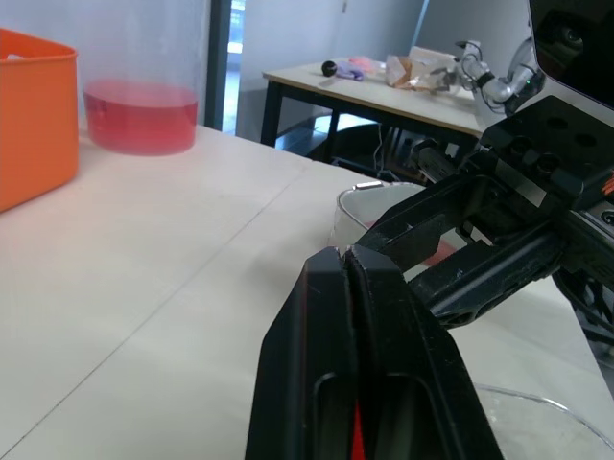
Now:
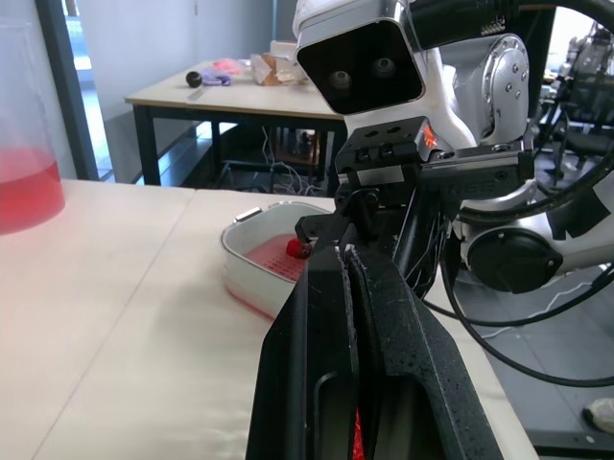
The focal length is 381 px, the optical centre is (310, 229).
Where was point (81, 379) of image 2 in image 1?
[171, 294]
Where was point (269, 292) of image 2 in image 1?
hidden
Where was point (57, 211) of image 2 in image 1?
[184, 148]
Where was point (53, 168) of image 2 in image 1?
[193, 107]
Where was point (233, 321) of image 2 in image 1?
hidden
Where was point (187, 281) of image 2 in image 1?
[288, 238]
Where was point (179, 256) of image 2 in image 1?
[285, 214]
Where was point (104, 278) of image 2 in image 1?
[211, 214]
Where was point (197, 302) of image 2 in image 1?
[294, 259]
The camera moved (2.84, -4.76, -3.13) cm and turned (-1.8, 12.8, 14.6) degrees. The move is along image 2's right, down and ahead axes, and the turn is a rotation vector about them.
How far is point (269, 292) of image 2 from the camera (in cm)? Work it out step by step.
In image 1: hidden, so can't triangulate
Estimated depth ≈ 38.2 cm
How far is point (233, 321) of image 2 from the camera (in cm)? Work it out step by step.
In image 1: hidden, so can't triangulate
Estimated depth ≈ 40.3 cm
